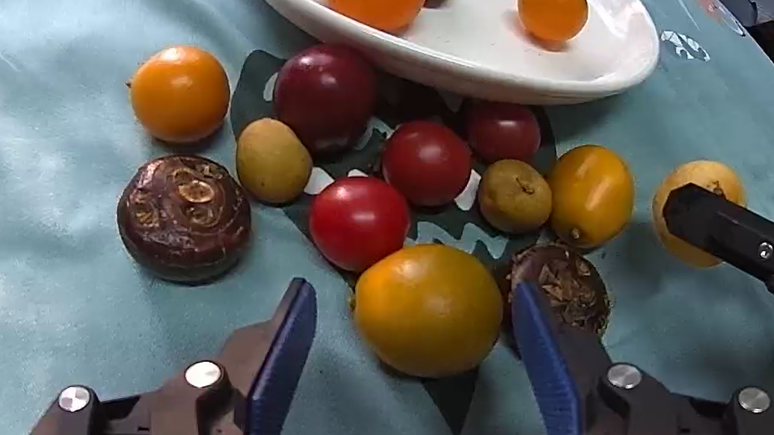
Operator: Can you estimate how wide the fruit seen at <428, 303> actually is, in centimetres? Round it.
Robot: Best guess: 4 cm.
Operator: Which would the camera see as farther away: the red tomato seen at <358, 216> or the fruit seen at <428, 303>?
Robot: Probably the red tomato.
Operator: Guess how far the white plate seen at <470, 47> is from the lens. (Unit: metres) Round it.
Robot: I'd say 0.22 m.
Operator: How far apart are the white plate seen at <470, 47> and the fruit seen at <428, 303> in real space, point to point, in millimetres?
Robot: Best guess: 141 mm.
